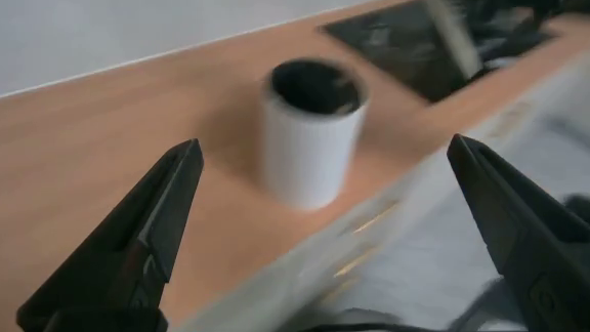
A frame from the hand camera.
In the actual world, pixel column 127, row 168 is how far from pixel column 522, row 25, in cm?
approx 133.5cm

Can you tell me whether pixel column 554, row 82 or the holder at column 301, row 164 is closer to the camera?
The holder at column 301, row 164 is nearer the lens.

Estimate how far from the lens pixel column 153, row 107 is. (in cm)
Maybe 70.4cm.

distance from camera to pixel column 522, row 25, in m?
It's roughly 1.155m from the lens.

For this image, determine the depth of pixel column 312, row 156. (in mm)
Estimated at 479mm.

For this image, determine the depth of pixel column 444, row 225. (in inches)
60.1in, roughly.

